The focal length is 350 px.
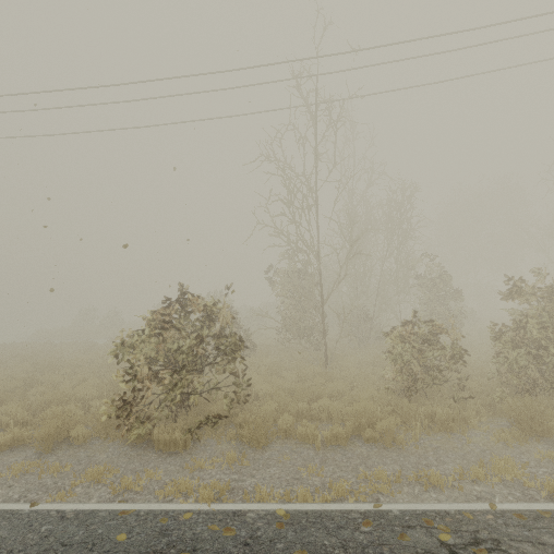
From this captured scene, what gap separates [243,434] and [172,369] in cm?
205

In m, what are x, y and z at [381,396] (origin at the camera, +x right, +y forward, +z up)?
(2.51, 8.39, -2.93)

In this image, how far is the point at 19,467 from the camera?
5959 millimetres

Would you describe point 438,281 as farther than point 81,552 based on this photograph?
Yes

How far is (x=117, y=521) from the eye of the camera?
4223mm

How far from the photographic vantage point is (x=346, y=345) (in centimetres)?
1762

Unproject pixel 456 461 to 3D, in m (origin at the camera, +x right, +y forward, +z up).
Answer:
(3.07, 5.92, -3.20)

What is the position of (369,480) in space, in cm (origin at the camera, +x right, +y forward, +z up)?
(145, 540, -324)

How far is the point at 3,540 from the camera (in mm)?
3881

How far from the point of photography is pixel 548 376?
8.43 meters

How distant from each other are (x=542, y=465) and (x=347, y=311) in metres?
11.0

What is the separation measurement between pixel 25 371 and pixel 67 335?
722 inches

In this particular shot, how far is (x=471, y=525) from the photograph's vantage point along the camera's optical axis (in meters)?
4.02

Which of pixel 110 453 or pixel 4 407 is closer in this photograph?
pixel 110 453

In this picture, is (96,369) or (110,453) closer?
(110,453)

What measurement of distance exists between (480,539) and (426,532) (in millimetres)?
542

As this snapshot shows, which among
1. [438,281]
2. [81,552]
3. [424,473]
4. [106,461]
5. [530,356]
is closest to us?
[81,552]

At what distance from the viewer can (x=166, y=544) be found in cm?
375

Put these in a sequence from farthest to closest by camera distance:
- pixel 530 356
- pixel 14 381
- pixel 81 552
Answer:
pixel 14 381 > pixel 530 356 > pixel 81 552

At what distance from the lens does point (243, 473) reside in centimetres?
570

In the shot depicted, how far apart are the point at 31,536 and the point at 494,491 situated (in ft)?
20.3

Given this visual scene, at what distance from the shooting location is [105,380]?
12.4 metres

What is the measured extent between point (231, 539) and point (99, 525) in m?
1.75
